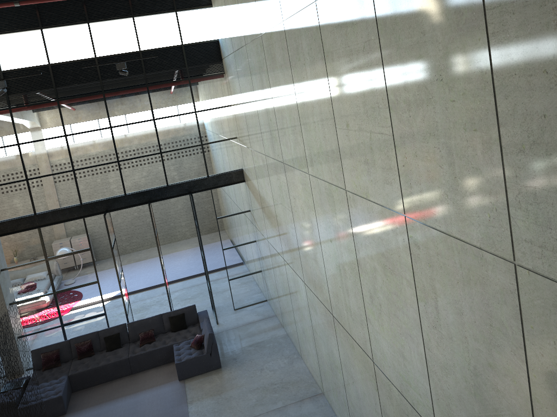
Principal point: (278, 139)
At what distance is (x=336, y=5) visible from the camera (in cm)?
504

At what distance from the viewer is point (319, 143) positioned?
6.44m

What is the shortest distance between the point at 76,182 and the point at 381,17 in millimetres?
10017

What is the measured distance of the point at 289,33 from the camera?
675 cm

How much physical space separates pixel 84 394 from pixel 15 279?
3327 millimetres

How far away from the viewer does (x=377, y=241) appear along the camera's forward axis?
522 centimetres

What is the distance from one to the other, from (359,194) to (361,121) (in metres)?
0.94

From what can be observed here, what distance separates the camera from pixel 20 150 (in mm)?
11575

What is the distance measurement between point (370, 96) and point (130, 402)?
882 cm

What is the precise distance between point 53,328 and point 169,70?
716 centimetres

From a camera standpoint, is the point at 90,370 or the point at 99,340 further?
the point at 99,340

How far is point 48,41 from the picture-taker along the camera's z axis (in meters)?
11.6

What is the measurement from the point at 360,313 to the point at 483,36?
436 cm

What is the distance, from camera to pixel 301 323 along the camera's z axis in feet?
32.1

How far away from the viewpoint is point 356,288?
20.2ft

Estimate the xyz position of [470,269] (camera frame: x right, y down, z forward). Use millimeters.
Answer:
(1464, 995, 3644)

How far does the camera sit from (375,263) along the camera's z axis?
5.41 meters

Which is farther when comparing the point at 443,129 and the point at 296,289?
the point at 296,289

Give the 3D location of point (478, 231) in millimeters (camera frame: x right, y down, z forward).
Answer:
(1447, 670, 3446)

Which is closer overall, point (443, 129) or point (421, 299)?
point (443, 129)

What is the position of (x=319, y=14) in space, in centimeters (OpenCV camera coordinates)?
(47, -145, 556)

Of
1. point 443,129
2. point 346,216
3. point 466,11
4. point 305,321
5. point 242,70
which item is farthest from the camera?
point 242,70

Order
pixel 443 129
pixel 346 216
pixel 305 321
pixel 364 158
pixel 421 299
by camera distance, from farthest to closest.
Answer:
pixel 305 321, pixel 346 216, pixel 364 158, pixel 421 299, pixel 443 129
